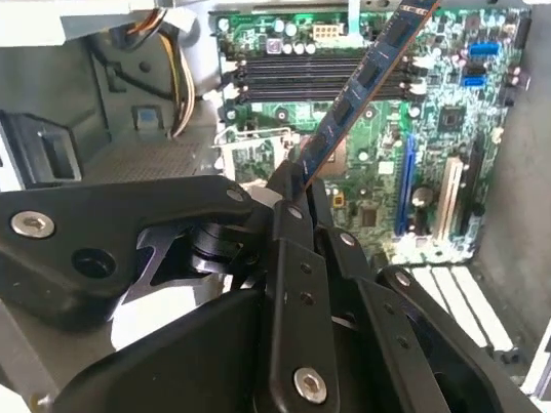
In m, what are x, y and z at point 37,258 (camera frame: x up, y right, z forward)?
(-0.008, -0.038, 0.065)

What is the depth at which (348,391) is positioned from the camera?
0.239 feet

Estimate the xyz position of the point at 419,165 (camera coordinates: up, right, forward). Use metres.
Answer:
(0.038, 0.132, 0.370)

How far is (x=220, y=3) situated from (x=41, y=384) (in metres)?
0.314

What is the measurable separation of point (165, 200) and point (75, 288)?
0.111 ft

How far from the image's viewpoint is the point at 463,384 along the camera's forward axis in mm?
88

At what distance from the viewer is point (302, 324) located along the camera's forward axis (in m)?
0.074

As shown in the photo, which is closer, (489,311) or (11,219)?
(11,219)

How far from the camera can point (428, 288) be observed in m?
0.395

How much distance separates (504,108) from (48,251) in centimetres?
37.2

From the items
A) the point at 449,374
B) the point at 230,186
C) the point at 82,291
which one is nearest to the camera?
the point at 82,291

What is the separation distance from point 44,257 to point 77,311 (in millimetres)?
10

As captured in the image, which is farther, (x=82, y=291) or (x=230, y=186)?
(x=230, y=186)

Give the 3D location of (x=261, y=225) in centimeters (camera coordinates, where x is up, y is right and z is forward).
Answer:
(-0.6, -0.4, 11.7)

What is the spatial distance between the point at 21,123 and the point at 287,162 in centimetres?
15.0

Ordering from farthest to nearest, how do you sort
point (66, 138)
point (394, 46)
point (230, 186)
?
point (66, 138)
point (394, 46)
point (230, 186)

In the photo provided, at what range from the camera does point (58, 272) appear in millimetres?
65

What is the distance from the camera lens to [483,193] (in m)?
0.382

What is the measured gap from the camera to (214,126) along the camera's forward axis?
1.192 feet

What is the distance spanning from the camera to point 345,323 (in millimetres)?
91

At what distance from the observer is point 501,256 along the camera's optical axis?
14.50 inches

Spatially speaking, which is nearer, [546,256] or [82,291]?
[82,291]

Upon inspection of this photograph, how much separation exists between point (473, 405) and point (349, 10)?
28.0 centimetres
